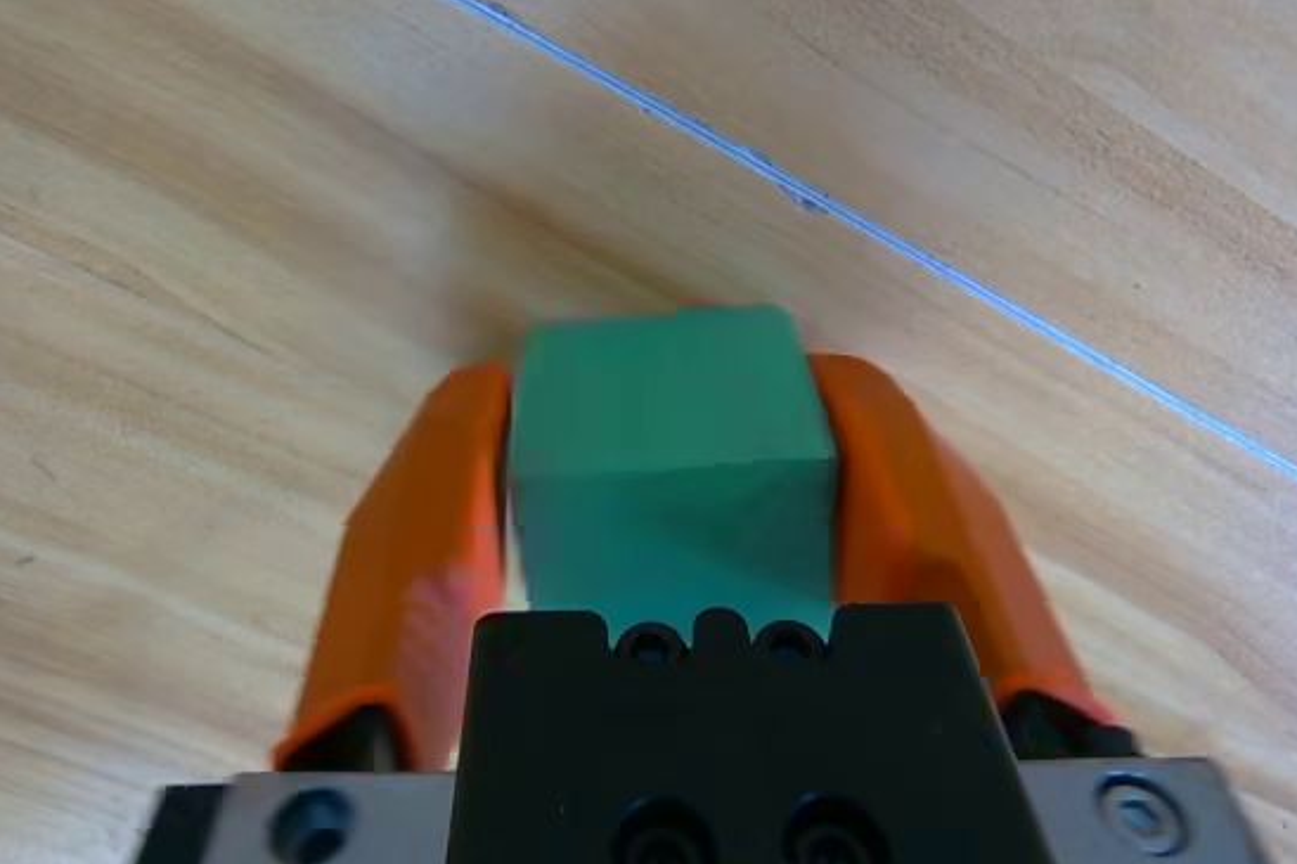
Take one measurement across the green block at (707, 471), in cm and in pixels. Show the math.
Real size ~ 4.1 cm
Opposite edges: (507, 479), (836, 467)
Size in the image = sqrt((836 - 507)**2 + (479 - 467)**2) = 329 px
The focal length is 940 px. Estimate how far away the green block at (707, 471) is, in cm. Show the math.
Distance = focal length * real size / size in the image = 940 * 4.1 / 329 = 11.7 cm
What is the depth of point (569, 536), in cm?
12.0
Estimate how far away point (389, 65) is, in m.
0.129
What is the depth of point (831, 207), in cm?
13.8
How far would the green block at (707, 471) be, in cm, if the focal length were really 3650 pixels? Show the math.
Distance = focal length * real size / size in the image = 3650 * 4.1 / 329 = 45.5 cm
